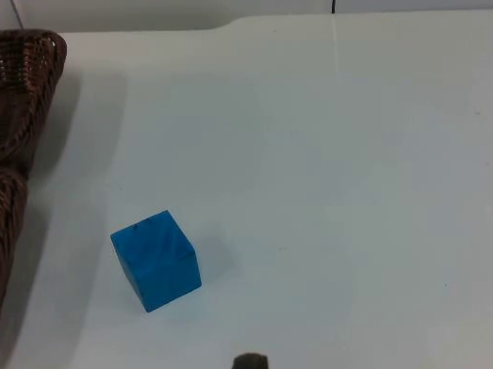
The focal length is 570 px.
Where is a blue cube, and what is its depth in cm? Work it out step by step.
Position in the image: (157, 256)
Edge pixels: (139, 221), (177, 297)
Span in pixels = √((177 - 139)² + (297 - 221)²) = 85 px
Real span ≈ 6.7 cm
Distance from the camera = focal length × real span / span in pixels = 570 × 6.7 / 85 = 44.9 cm
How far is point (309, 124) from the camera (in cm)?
58.9
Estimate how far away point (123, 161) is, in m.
0.563
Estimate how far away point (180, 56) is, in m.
0.672
